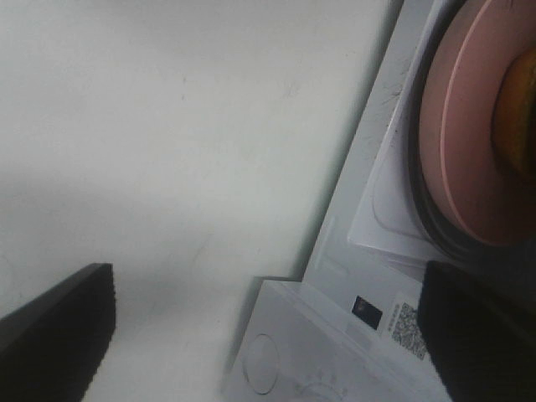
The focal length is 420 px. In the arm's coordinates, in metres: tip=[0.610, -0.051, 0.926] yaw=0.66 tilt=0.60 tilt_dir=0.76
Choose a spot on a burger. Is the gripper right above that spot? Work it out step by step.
Burger: at (517, 100)
Going straight down, the gripper lands at: (113, 173)
Offset right in the image: about 0.267 m
Offset up in the image: about 0.034 m
Image right, in the arm's axes = (cos(yaw), sin(yaw)) = (cos(0.66), sin(0.66)) = (0.790, 0.613)
Image up, in the arm's axes = (-sin(yaw), cos(yaw)) = (-0.613, 0.790)
Move = offset right * image right + offset up * image up = 0.267 * (0.790, 0.613) + 0.034 * (-0.613, 0.790) = (0.190, 0.191) m
New position = tip + move = (0.610, -0.051) + (0.190, 0.191) = (0.800, 0.140) m
Length of the move = sqrt(0.190^2 + 0.191^2) = 0.269 m
Lined up (within 0.02 m)? 0.269 >= 0.02, so no
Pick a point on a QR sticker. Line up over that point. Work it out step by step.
QR sticker: at (408, 325)
Going straight down, the gripper lands at: (113, 173)
Offset right in the image: about 0.093 m
Offset up in the image: about -0.057 m
Image right, in the arm's axes = (cos(yaw), sin(yaw)) = (cos(0.66), sin(0.66)) = (0.790, 0.613)
Image up, in the arm's axes = (-sin(yaw), cos(yaw)) = (-0.613, 0.790)
Move = offset right * image right + offset up * image up = 0.093 * (0.790, 0.613) + (-0.057) * (-0.613, 0.790) = (0.108, 0.012) m
New position = tip + move = (0.610, -0.051) + (0.108, 0.012) = (0.718, -0.039) m
Length of the move = sqrt(0.108^2 + 0.012^2) = 0.109 m
Lined up already (within 0.02 m)? 0.109 >= 0.02, so no
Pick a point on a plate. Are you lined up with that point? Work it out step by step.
Plate: at (470, 142)
Going straight down, the gripper lands at: (113, 173)
Offset right in the image: about 0.241 m
Offset up in the image: about 0.003 m
Image right, in the arm's axes = (cos(yaw), sin(yaw)) = (cos(0.66), sin(0.66)) = (0.790, 0.613)
Image up, in the arm's axes = (-sin(yaw), cos(yaw)) = (-0.613, 0.790)
Move = offset right * image right + offset up * image up = 0.241 * (0.790, 0.613) + 0.003 * (-0.613, 0.790) = (0.189, 0.150) m
New position = tip + move = (0.610, -0.051) + (0.189, 0.150) = (0.799, 0.099) m
Length of the move = sqrt(0.189^2 + 0.150^2) = 0.241 m
Lined up (within 0.02 m)? 0.241 >= 0.02, so no
